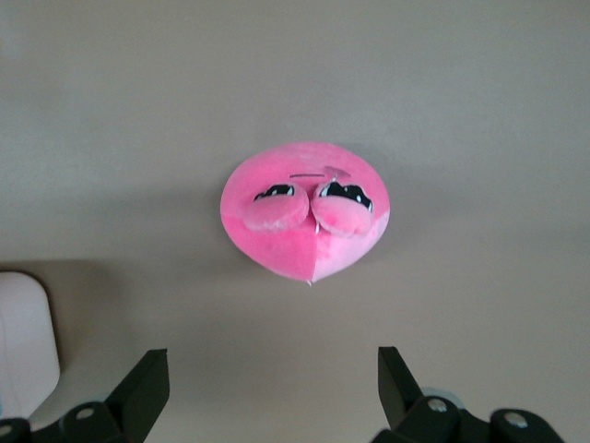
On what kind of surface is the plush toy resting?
The plush toy is resting on a plain grey surface.
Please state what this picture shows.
The picture shows a pink plush toy with a face on a plain grey surface, with two black gripper fingers at the bottom edge.
Which is at a greater distance from the camera, the point at (258, 85) or the toy @ (306, 209)?
the point at (258, 85)
What's the z-distance of the point at (548, 130) from the camera, in mm?
450 millimetres
How far does the point @ (23, 341) lie from the point of view of this shot, in mm?
443 millimetres
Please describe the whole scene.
A rounded pink plush toy with black and white eyes lies on a plain grey surface and appears upside down in the view. A white object with rounded corners is partly visible at the left edge. The two black fingers of a gripper extend into view from the bottom corners.
I'm wondering how far the toy @ (306, 209) is from the point @ (23, 341). Answer in mm.
410 millimetres
